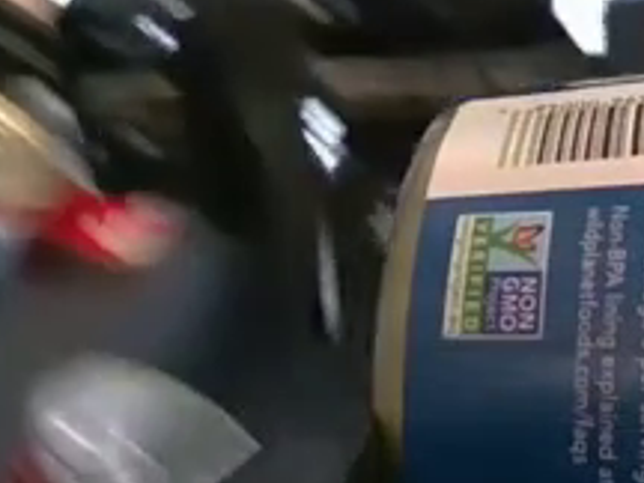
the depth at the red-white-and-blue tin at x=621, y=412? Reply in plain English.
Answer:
The red-white-and-blue tin at x=621, y=412 sits 77 millimeters from the camera.
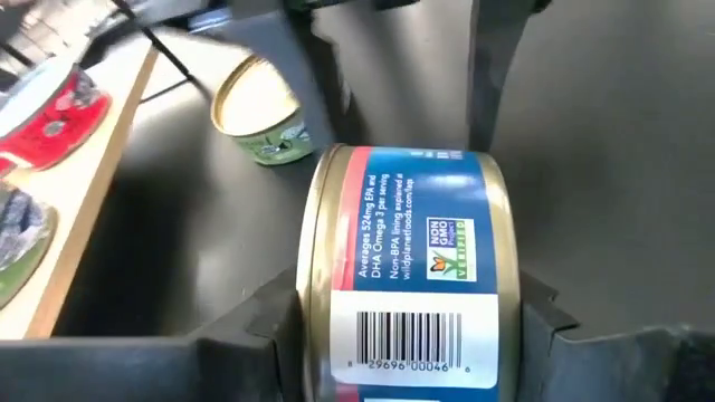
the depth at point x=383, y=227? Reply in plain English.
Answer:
Point x=383, y=227 sits 85 millimeters from the camera.
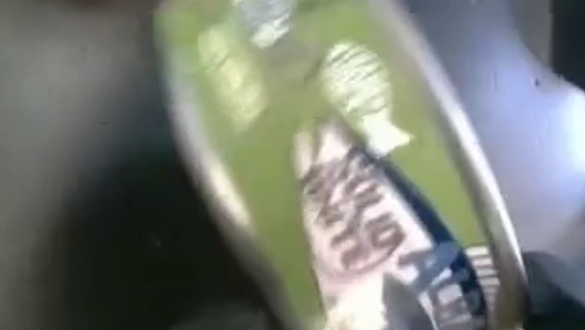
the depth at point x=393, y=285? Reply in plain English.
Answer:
Point x=393, y=285 sits 76 millimeters from the camera.
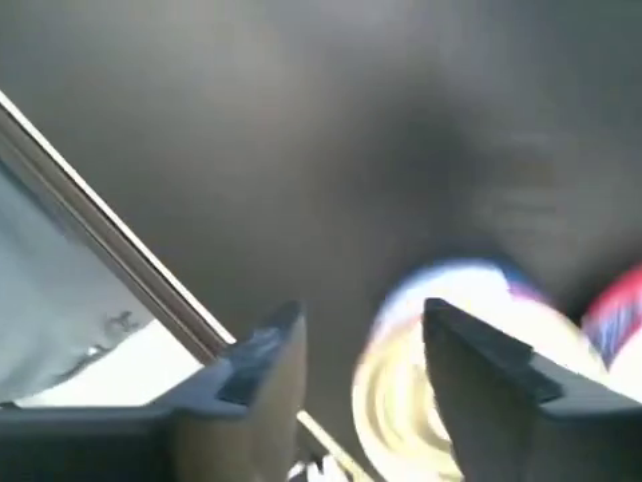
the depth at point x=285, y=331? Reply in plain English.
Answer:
Point x=285, y=331 sits 83 millimeters from the camera.
